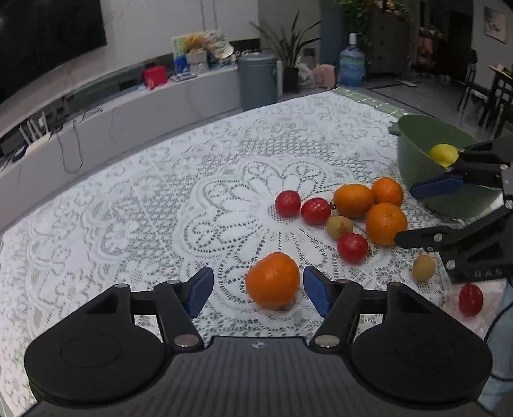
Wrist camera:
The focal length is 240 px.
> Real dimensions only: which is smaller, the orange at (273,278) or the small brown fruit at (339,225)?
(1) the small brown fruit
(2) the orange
1
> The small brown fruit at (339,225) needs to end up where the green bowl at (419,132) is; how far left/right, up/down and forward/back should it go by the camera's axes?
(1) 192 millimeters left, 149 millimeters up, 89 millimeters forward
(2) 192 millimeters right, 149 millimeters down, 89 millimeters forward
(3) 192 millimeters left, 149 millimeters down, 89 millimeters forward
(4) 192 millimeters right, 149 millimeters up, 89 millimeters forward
4
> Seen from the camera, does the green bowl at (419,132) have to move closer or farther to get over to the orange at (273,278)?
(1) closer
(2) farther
1
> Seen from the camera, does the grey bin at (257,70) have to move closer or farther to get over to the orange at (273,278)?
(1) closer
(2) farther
1
